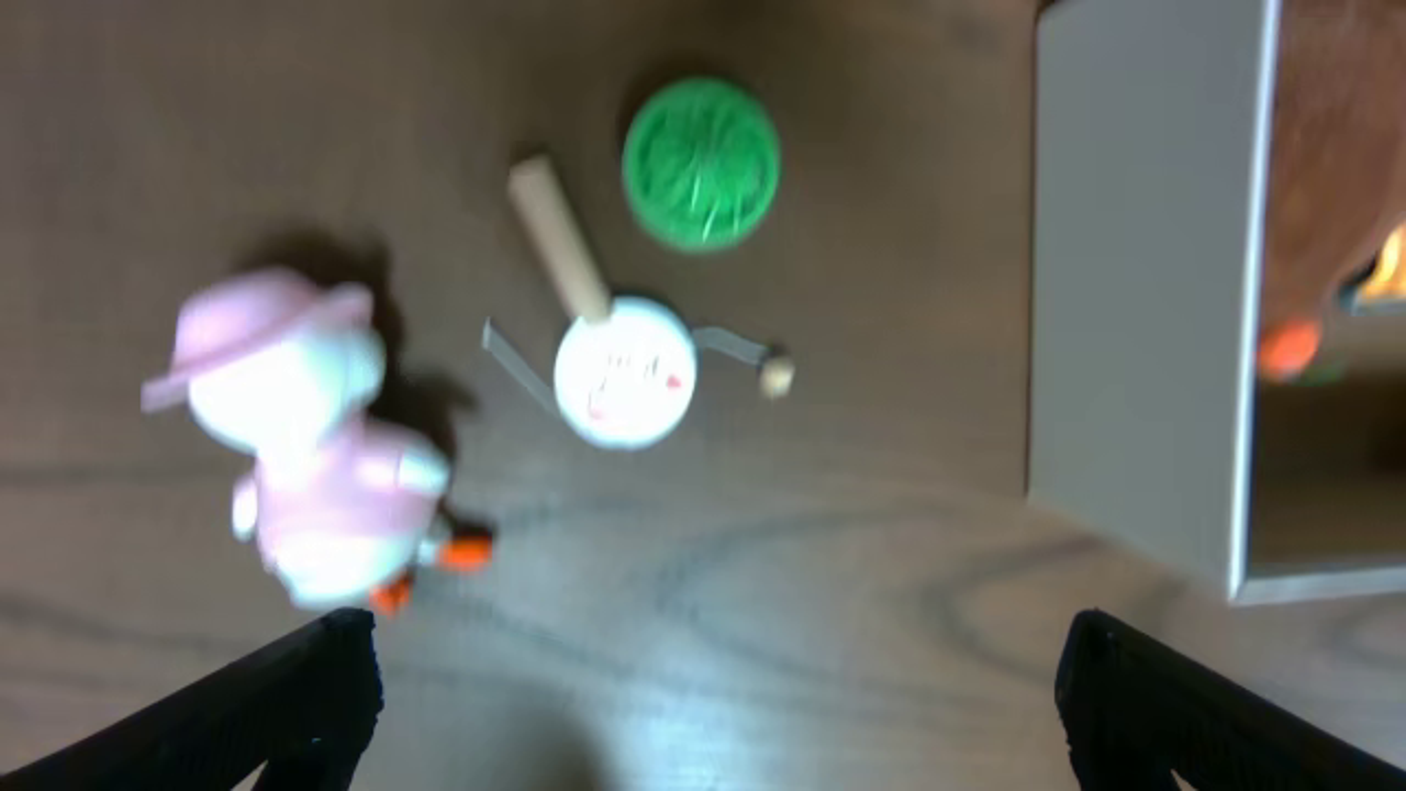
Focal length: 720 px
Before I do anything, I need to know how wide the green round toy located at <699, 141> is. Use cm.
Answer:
About 5.0 centimeters, judging by the image.
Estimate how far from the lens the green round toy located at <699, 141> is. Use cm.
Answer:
About 22.8 centimeters.
